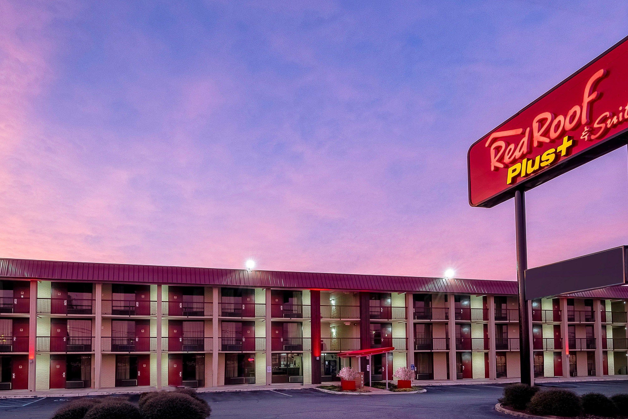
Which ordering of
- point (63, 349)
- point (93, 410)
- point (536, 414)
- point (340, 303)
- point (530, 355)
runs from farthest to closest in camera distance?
point (340, 303), point (63, 349), point (530, 355), point (536, 414), point (93, 410)

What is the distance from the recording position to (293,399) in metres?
30.5

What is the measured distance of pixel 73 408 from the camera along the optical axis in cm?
1356

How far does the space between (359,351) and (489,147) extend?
1692 centimetres

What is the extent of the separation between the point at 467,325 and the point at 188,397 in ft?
128

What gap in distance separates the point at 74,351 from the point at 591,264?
32.5 meters

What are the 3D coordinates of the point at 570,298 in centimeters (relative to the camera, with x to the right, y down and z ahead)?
(2438, 857, 5516)

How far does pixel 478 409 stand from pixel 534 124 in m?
12.2

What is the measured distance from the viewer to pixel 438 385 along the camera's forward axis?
1695 inches

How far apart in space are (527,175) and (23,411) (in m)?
24.4

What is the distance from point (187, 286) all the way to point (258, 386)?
915 centimetres

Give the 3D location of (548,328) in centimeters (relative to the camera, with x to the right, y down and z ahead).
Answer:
(2171, 1114, 5337)

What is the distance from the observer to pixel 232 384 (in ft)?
138

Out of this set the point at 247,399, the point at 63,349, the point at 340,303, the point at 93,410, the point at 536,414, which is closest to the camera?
the point at 93,410

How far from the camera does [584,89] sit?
21.6 m

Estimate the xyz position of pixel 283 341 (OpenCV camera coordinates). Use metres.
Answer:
(-2.47, 10.39, 43.94)

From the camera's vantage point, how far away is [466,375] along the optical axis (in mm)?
49625

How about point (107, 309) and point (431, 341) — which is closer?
point (107, 309)

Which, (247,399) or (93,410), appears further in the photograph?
(247,399)

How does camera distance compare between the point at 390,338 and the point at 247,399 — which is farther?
the point at 390,338

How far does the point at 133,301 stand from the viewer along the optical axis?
4060 centimetres

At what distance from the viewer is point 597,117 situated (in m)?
20.8

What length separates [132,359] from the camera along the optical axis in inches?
1601
